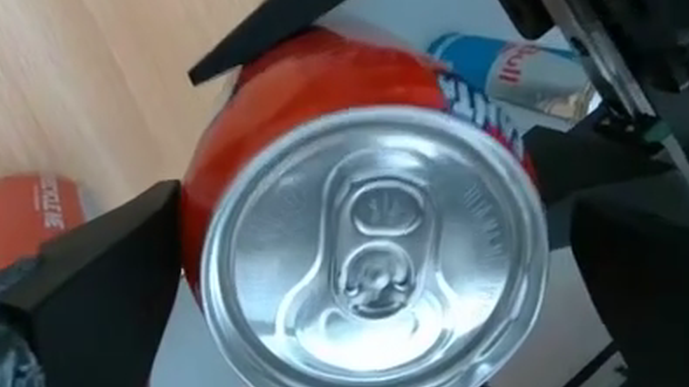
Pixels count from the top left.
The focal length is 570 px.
How far are the gripper fingertips from the can @ 365,250? 2.1 cm
